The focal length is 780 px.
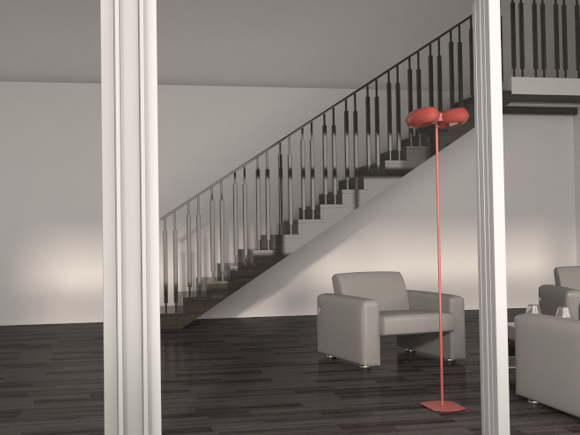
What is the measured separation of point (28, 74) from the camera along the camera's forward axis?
10464mm

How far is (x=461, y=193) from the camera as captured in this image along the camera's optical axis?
1085cm

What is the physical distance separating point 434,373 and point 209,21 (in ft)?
22.6

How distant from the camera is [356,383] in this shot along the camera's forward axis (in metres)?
5.52

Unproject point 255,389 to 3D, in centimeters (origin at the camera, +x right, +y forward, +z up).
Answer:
(-24, 531, -117)

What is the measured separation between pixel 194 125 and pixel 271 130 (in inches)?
39.8

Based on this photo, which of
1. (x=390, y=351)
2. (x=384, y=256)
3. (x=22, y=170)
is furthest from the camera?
(x=384, y=256)

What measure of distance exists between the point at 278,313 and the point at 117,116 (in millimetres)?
7299

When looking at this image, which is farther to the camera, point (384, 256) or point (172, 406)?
point (384, 256)

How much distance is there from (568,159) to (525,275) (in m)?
1.76

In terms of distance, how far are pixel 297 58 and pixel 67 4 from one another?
334 centimetres

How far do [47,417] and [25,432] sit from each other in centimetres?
35

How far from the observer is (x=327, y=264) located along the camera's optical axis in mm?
10367

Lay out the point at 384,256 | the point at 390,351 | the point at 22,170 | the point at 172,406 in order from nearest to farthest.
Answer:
the point at 172,406, the point at 390,351, the point at 22,170, the point at 384,256

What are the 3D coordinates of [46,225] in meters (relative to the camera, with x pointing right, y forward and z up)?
(-3.02, 9.51, -0.10)

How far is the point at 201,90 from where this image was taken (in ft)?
32.9

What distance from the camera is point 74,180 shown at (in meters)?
9.61

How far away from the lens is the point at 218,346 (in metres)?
7.41

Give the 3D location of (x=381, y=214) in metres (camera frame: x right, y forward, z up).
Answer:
(1.22, 10.57, 0.04)

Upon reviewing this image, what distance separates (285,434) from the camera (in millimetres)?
4107

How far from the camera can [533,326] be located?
15.6 feet

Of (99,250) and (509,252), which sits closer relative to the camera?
(99,250)
